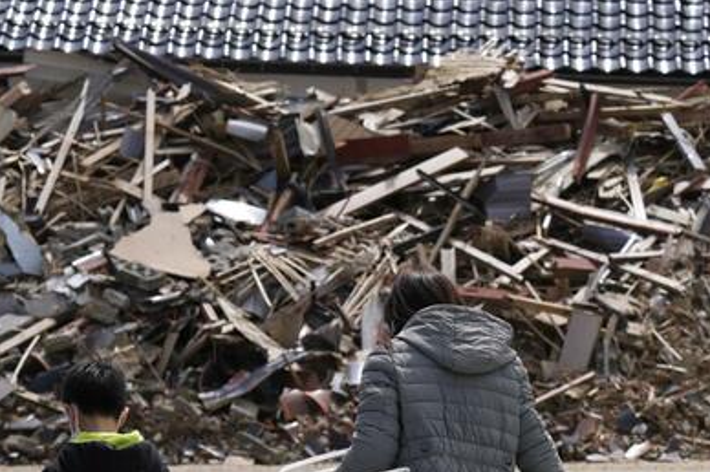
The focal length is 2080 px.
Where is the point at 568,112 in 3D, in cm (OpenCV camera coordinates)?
(223, -130, 2173)

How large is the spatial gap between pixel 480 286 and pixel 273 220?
2.44m

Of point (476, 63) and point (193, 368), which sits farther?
point (476, 63)

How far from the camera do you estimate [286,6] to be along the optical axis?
27.7 m

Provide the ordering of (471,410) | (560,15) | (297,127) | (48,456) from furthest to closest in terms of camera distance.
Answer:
(560,15) > (297,127) > (48,456) > (471,410)

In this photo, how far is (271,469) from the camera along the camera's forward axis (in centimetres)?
1692

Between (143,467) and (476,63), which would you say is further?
(476,63)

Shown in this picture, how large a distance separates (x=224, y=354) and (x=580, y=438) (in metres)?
3.31

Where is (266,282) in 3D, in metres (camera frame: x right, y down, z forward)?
(-0.80, 0.43, 18.95)

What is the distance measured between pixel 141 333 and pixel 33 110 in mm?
5141

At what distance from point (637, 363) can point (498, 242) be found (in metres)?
2.13

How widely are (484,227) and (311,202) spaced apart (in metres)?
1.94

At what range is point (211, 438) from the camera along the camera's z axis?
57.8ft

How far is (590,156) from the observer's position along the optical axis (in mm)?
21032

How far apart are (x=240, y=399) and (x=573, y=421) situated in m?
2.85

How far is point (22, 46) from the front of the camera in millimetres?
27205

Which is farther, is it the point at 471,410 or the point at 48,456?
the point at 48,456

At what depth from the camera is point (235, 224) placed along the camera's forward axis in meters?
20.2

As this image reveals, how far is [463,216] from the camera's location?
2011 cm

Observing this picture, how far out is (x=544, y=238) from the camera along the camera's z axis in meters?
19.8

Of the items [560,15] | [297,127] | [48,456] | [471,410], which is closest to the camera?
[471,410]

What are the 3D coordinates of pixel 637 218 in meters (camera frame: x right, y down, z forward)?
(2.74, -0.17, 20.03)

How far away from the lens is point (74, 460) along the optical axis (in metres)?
6.67
